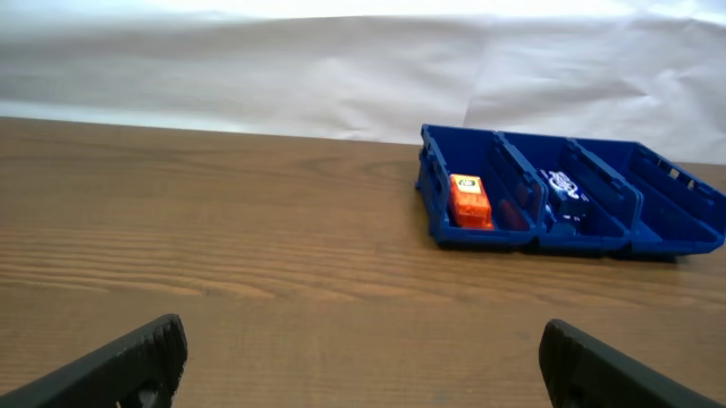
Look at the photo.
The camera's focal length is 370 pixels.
Question: Confirm or deny: the orange box is wider than 0.02 m. Write 1 for yes and 0 for no.
Answer: 1

Question: For this image, determine the depth of the white sheet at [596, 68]. In metres, please. No need to be exact. Number only.
Answer: 0.55

